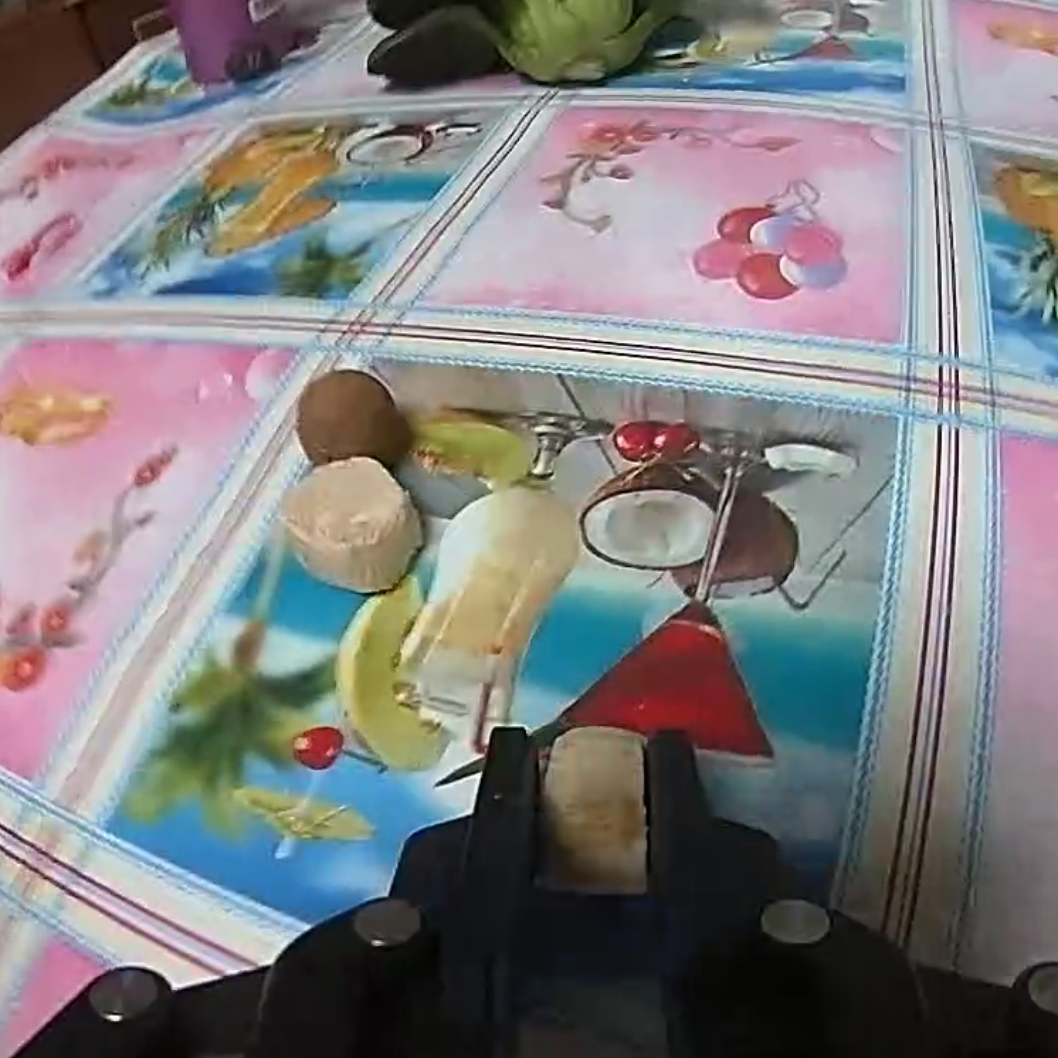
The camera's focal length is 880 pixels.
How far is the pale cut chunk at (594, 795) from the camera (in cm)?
11.7
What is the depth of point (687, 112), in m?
0.280
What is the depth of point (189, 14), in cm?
36.2
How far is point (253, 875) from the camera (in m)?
0.127
